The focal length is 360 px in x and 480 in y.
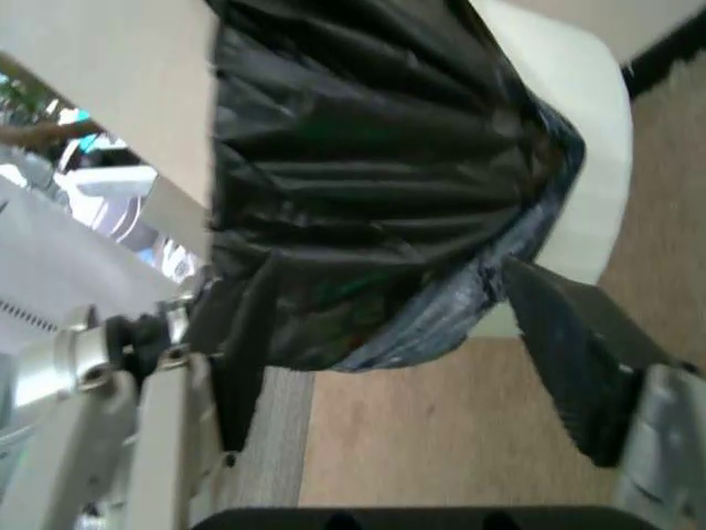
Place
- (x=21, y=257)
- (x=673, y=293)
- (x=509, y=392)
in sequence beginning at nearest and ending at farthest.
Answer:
(x=673, y=293), (x=509, y=392), (x=21, y=257)

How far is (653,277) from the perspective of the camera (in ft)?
1.481

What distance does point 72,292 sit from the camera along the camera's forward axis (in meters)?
1.162

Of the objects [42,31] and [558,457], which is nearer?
[558,457]

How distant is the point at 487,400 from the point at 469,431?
46mm

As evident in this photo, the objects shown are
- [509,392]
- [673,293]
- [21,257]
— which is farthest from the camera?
[21,257]

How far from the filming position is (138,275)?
4.280 ft

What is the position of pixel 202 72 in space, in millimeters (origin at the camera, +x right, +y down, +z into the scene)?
(-257, -260, 634)

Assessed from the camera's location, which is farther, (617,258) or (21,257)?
(21,257)

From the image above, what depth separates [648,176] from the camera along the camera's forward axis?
50.0cm

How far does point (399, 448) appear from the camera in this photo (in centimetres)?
65.0

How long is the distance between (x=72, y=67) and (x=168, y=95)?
0.582 feet

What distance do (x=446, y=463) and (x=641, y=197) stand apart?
40.8 centimetres

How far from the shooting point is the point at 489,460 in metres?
0.520

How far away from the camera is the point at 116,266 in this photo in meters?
1.264

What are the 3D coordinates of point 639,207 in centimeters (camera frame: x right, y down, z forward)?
(41.0, -6.4, 49.4)

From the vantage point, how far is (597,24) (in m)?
0.505

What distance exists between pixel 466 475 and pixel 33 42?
92.4 centimetres

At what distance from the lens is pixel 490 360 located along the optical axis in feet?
1.907

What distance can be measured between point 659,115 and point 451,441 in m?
0.480

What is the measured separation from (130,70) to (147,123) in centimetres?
8.9

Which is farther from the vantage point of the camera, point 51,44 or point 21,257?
point 21,257

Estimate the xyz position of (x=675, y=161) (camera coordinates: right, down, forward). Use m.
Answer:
(0.448, -0.108, 0.479)
